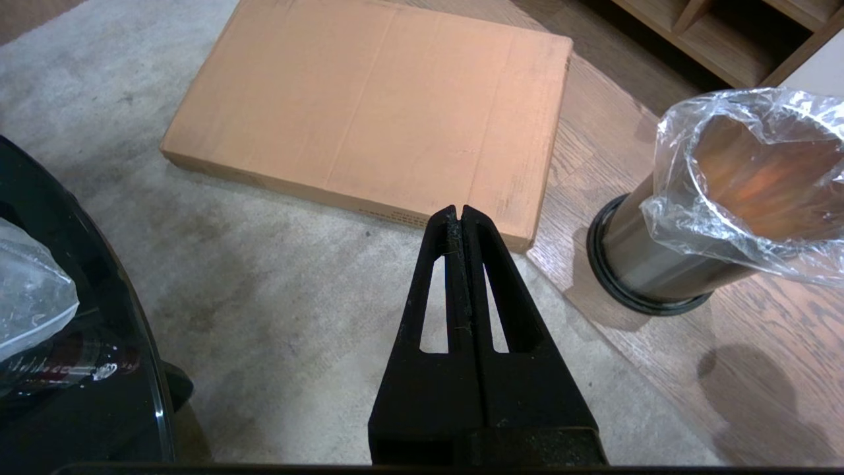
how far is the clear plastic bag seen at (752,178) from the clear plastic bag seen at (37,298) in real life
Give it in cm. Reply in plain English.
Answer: Straight-line distance, the clear plastic bag seen at (37,298) to the clear plastic bag seen at (752,178): 80.2 centimetres.
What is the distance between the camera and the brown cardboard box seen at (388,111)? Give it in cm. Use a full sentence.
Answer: The depth of the brown cardboard box seen at (388,111) is 81.1 centimetres.
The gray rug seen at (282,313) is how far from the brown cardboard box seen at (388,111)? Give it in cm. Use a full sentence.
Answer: In the real scene, the brown cardboard box seen at (388,111) and the gray rug seen at (282,313) are separated by 41.8 centimetres, point to point.
